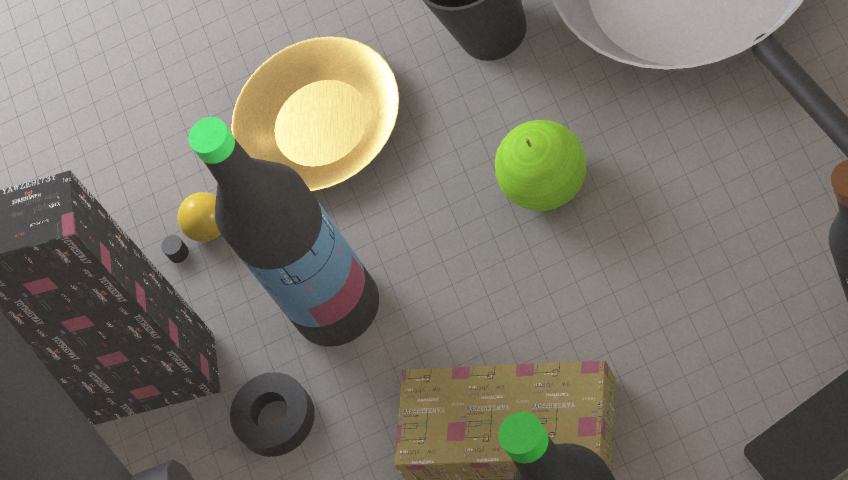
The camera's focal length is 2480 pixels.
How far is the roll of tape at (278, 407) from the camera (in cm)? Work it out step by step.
Physical size: about 6.6 cm
Edge pixels: (243, 443), (300, 386)
Apparent size = sqrt((300 - 243)^2 + (443 - 386)^2) = 81 px
Distance from the camera = focal length * physical size / apparent size = 2480 * 6.6 / 81 = 202.1 cm
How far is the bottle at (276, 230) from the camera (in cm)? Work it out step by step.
Physical size: about 7.4 cm
Edge pixels: (240, 257), (317, 200)
Apparent size = sqrt((317 - 240)^2 + (257 - 200)^2) = 96 px
Distance from the camera = focal length * physical size / apparent size = 2480 * 7.4 / 96 = 191.2 cm
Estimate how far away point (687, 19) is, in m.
2.10
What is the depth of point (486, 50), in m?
2.12
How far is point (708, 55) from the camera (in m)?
2.08
